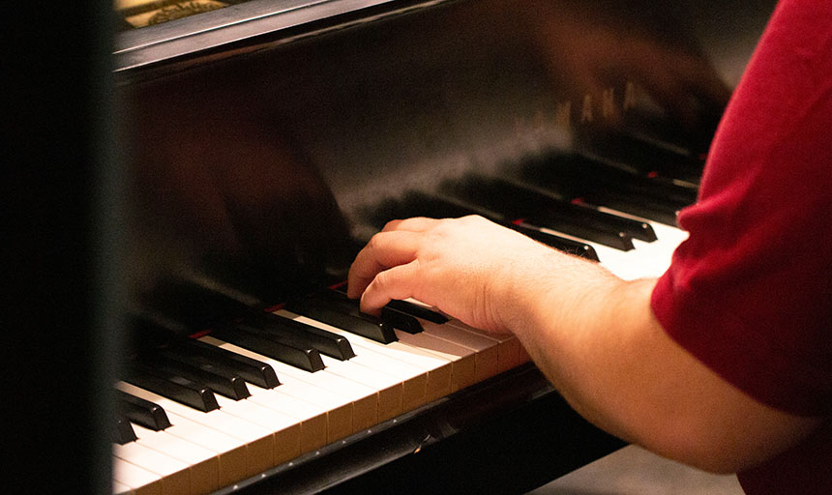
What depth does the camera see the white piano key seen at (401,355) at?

about 100.7 cm

